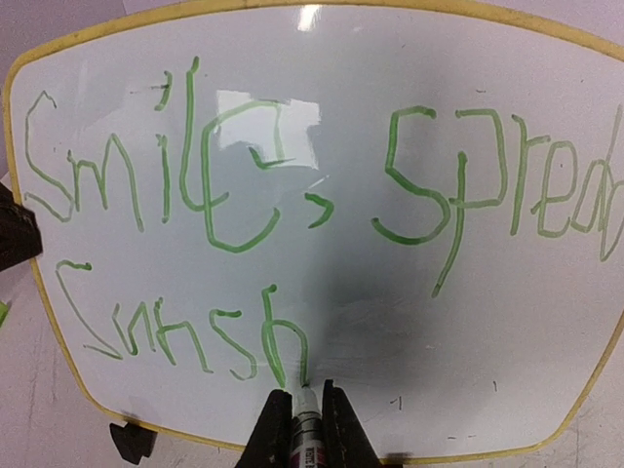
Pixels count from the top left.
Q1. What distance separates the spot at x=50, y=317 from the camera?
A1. About 147 mm from the camera.

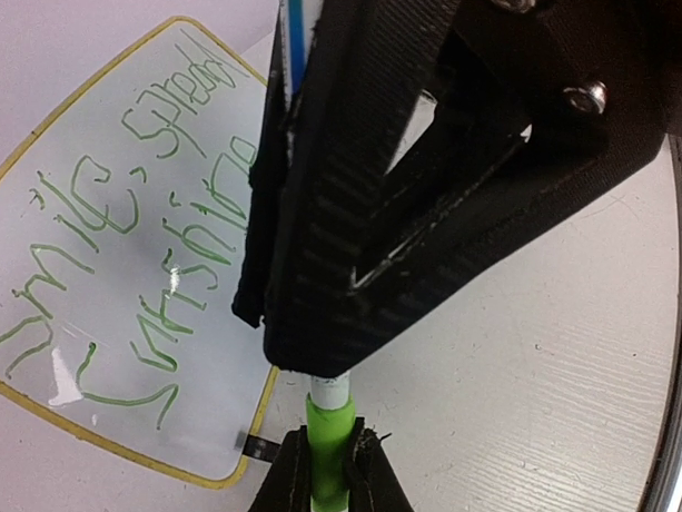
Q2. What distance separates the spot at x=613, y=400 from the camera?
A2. About 201 mm from the camera.

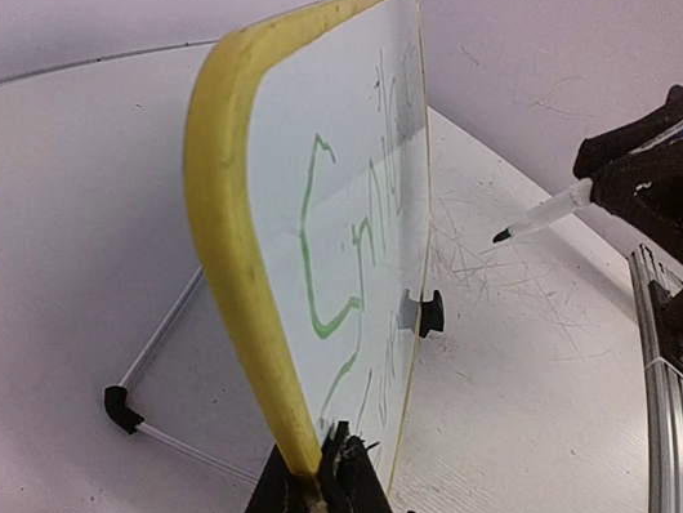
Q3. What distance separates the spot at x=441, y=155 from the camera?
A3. About 584 mm from the camera.

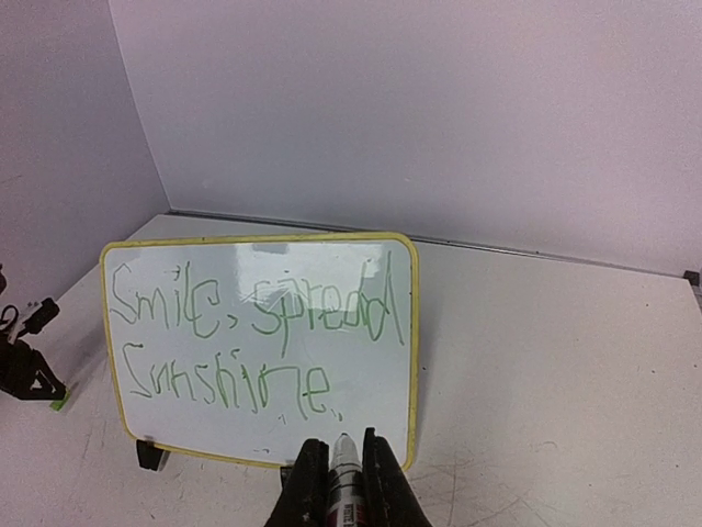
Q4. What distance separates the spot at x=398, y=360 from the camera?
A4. About 285 mm from the camera.

